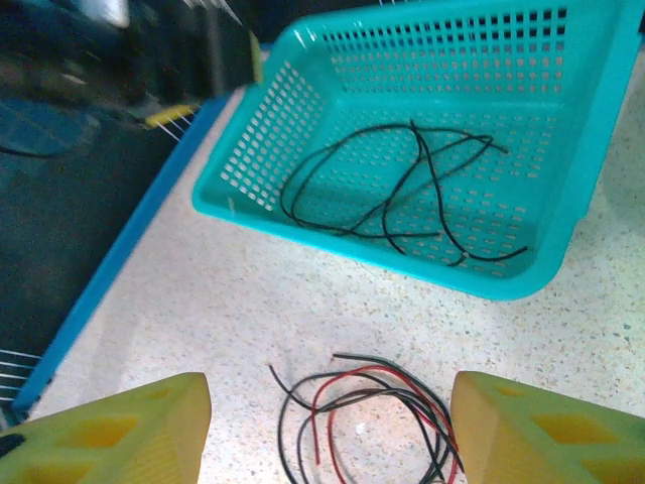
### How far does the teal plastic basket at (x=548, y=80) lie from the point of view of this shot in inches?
It's roughly 14.1 in from the lens.

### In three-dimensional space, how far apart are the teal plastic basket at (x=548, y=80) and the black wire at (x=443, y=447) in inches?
Somewhere around 13.1 in.

